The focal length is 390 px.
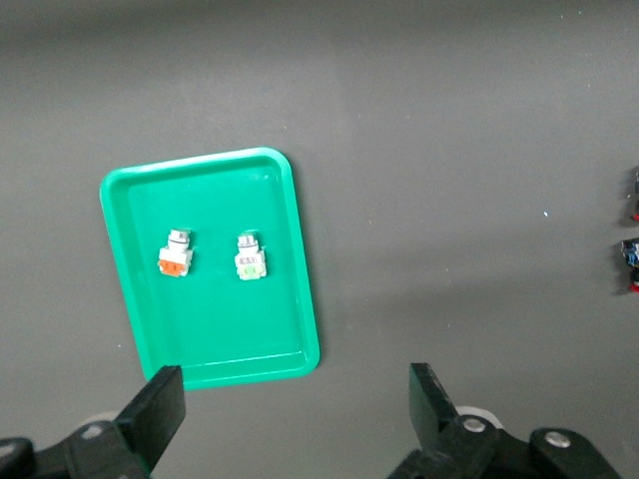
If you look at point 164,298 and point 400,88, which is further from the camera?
point 164,298

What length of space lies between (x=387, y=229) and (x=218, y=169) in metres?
0.252

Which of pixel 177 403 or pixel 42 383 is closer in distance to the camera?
pixel 177 403

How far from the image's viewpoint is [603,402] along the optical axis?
23.60 inches

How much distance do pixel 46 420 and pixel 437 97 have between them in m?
0.781

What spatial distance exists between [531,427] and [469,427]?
633mm

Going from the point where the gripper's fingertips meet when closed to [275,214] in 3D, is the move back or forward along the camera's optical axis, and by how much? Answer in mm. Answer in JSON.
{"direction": "forward", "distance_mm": 388}

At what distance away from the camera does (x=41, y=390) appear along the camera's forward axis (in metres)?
0.613

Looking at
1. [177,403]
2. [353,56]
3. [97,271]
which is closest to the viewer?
[177,403]

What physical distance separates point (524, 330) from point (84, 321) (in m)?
0.671

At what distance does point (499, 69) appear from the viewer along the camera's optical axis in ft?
1.679

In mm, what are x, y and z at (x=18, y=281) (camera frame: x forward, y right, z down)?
(579, -459, 58)

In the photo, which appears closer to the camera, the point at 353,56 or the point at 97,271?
the point at 353,56

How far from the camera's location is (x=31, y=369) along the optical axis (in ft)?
1.988

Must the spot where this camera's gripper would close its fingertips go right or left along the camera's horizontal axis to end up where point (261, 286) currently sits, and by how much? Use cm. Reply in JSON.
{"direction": "left", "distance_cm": 8.1}

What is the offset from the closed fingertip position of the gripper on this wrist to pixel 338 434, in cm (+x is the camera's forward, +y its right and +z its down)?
(45.4, 3.7, 24.4)

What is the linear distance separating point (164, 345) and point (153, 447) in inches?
20.02

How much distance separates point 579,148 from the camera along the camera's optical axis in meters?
0.528

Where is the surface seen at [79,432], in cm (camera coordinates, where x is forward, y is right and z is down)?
(10.5, -6.6, 5.2)

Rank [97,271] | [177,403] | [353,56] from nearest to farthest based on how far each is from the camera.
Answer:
[177,403] → [353,56] → [97,271]

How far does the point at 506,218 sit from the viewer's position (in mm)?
548

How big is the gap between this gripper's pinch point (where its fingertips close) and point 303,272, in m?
0.376

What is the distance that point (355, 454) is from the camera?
0.625 meters

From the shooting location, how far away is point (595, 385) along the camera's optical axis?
0.594 m

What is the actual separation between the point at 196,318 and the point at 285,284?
5.76 inches

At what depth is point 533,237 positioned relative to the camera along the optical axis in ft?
1.813

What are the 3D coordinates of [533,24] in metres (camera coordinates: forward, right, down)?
(0.501, 0.276, -0.287)
